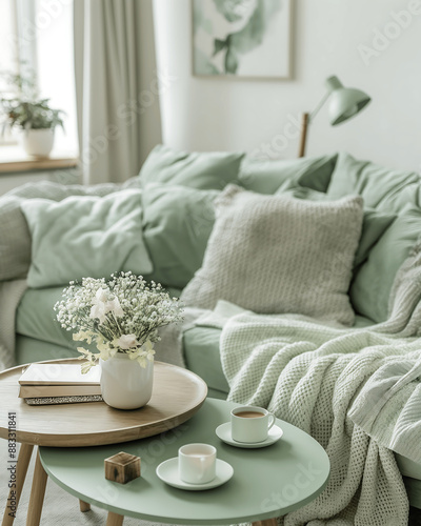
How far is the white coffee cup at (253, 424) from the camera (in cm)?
162.1
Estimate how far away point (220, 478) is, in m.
1.484
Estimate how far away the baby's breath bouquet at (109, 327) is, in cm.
168.7
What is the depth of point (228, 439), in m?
1.656
